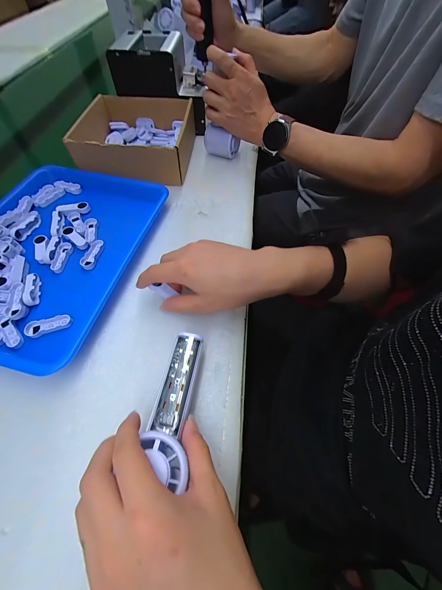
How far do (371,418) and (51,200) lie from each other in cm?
58.4

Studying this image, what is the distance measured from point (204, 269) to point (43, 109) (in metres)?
1.153

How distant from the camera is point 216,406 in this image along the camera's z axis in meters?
0.260

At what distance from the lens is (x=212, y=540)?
14.3cm

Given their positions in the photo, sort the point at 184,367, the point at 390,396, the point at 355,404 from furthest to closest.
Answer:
1. the point at 355,404
2. the point at 390,396
3. the point at 184,367

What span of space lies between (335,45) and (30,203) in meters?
0.667

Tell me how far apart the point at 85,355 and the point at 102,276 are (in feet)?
0.365

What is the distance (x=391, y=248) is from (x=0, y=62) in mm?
1497

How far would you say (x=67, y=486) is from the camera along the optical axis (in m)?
0.223

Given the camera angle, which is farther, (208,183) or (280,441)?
(208,183)

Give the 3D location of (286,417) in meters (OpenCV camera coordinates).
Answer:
(0.094, 0.176, 0.356)

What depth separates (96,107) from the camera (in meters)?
0.503

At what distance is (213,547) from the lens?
141mm

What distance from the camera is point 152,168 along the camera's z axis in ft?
1.440

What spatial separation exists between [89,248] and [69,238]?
40 mm

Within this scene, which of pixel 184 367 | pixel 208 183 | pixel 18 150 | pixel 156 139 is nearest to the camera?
pixel 184 367

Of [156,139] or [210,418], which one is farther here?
[156,139]

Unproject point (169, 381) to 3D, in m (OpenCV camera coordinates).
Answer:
(-0.050, 0.084, 0.239)

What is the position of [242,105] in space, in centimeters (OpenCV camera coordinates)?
(3.7, -32.1, 42.0)

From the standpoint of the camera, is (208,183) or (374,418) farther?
(208,183)

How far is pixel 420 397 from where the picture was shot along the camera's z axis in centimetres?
24.6

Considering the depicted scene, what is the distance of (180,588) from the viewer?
0.127m

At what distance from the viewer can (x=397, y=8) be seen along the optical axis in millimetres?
352
